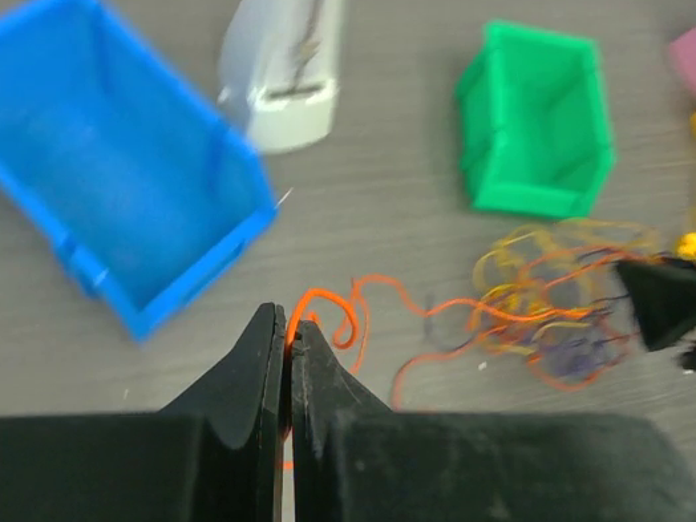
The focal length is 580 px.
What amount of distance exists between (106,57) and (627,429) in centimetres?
51.3

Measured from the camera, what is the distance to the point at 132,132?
51.2 cm

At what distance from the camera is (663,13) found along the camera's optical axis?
2.576 feet

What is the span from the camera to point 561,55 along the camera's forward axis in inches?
23.84

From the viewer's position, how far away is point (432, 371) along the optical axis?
0.528m

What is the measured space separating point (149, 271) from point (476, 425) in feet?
1.564

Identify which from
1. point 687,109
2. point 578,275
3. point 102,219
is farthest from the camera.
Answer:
point 687,109

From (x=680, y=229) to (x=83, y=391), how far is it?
0.639m

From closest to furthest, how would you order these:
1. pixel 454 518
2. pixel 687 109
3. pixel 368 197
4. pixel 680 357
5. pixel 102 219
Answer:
pixel 454 518, pixel 680 357, pixel 102 219, pixel 368 197, pixel 687 109

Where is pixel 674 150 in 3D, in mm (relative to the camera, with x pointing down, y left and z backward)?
(-130, -382, -705)

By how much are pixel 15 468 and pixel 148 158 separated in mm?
516

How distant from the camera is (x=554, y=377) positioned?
0.562 meters

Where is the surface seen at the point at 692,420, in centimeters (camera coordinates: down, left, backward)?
(15.7, -33.7, -59.1)

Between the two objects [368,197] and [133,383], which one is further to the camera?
[368,197]

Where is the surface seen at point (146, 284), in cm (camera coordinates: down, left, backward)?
(2.0, 17.1, -47.4)

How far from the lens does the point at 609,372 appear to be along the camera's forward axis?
22.88 inches

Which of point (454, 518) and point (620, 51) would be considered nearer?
point (454, 518)

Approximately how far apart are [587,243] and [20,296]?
54.7 centimetres

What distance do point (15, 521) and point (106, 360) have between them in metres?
0.460

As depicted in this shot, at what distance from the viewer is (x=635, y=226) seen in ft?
2.138

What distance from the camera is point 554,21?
722mm

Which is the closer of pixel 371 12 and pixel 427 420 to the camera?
pixel 427 420

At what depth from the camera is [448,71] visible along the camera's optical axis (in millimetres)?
648
